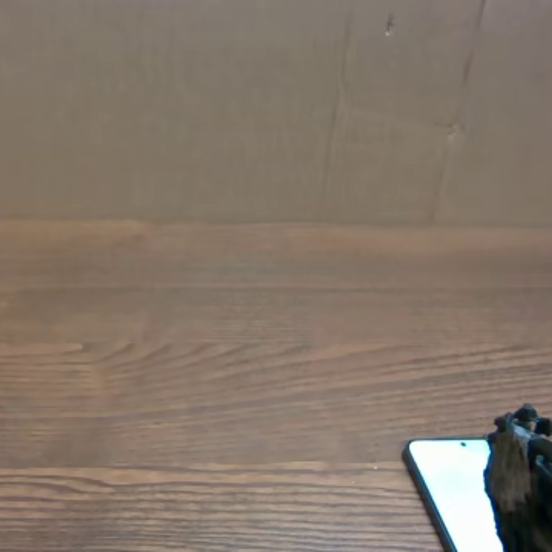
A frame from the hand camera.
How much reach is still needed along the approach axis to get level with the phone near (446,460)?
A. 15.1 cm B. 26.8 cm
A

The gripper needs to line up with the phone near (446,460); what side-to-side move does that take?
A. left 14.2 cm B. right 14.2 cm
B

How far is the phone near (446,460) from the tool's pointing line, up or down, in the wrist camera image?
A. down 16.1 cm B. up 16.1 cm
A

